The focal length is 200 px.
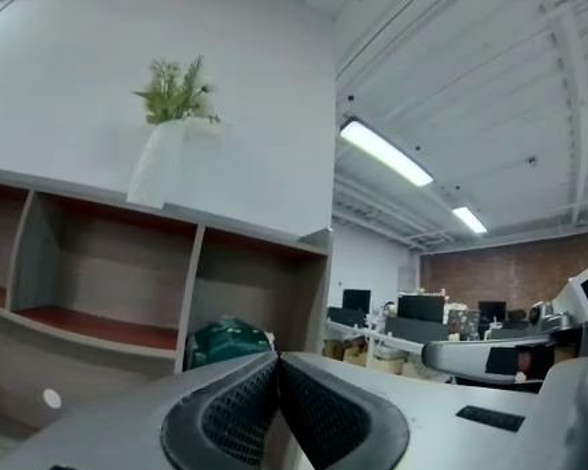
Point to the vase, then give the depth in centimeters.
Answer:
(170,161), 32.4 centimeters

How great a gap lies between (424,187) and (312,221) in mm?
2726

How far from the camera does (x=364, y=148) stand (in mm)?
1682

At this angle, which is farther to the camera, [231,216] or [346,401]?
[231,216]

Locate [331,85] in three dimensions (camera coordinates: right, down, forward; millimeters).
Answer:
(169, -641, 766)

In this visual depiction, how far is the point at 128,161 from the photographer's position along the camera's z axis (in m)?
0.360

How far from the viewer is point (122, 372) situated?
10.41 inches

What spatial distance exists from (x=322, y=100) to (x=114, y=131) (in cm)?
69.6

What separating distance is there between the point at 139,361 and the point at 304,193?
579 millimetres

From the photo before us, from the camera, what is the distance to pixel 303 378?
3.26 inches

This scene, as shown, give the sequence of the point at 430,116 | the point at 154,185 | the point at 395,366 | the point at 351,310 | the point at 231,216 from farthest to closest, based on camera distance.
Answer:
the point at 351,310 → the point at 395,366 → the point at 430,116 → the point at 231,216 → the point at 154,185

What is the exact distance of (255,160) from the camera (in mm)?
518

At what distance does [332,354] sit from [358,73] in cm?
393.4

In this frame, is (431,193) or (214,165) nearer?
(214,165)

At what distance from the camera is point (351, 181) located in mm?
2832

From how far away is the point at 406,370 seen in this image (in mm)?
2282

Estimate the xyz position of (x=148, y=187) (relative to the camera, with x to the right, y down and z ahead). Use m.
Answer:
(-0.239, -0.085, 0.283)

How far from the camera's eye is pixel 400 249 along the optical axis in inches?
186.59
